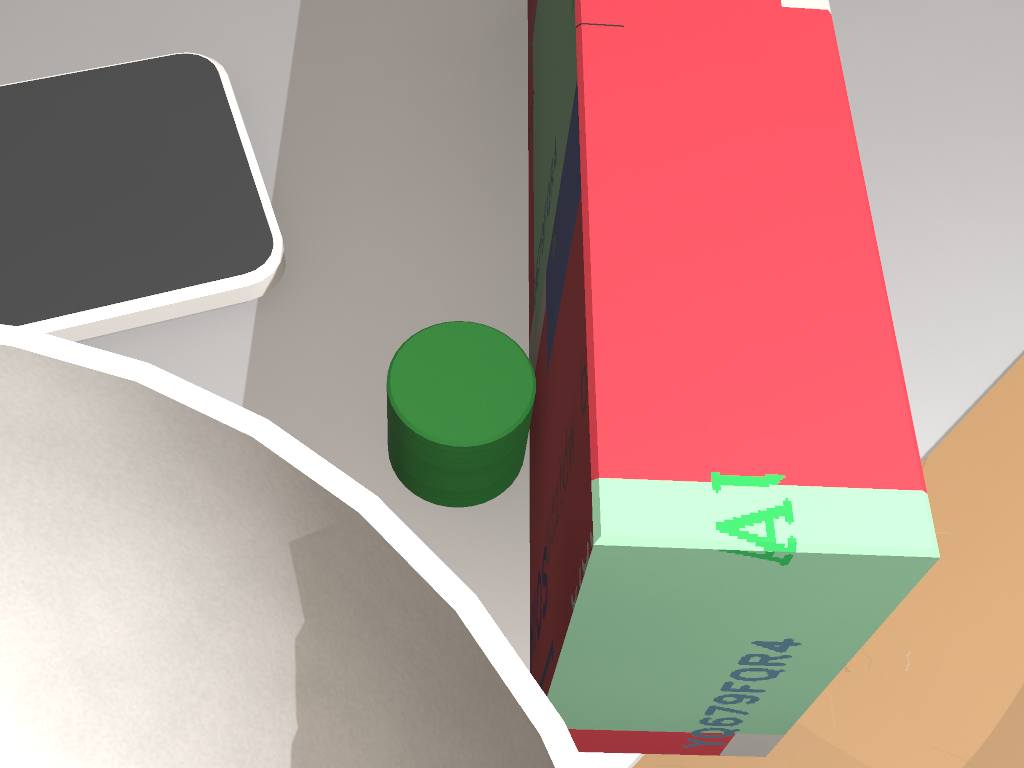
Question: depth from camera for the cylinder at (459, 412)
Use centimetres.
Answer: 21.9

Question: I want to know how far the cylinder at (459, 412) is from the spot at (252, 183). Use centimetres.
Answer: 8.2

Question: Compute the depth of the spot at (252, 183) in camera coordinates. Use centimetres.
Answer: 26.5

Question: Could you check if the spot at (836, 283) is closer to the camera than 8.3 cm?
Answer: no

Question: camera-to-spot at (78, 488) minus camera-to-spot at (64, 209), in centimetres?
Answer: -8.7

